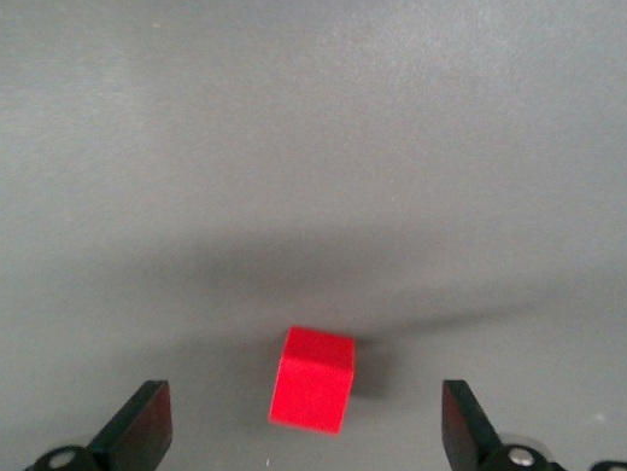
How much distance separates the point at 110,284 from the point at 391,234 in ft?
0.492

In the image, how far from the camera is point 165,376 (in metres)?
0.260

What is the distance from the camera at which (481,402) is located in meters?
0.253

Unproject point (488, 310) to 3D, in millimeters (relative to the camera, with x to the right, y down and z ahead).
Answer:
(92, 39, 241)

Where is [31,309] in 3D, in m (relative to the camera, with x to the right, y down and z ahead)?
(-0.153, 0.040, 0.256)

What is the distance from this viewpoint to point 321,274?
0.794 feet

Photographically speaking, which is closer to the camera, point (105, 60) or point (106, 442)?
point (106, 442)

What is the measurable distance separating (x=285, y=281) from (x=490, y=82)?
140 mm

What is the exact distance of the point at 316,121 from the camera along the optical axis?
225 millimetres

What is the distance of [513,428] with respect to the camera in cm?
25.5

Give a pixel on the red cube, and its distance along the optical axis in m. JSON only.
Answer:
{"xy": [312, 378], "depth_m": 0.216}

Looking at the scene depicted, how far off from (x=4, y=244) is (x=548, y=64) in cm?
28.7

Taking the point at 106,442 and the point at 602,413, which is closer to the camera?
the point at 106,442

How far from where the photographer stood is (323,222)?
0.236m

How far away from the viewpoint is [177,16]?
0.715ft

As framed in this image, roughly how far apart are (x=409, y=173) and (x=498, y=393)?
13.0 cm

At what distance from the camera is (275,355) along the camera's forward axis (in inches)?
9.99

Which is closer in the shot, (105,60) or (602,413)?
(105,60)
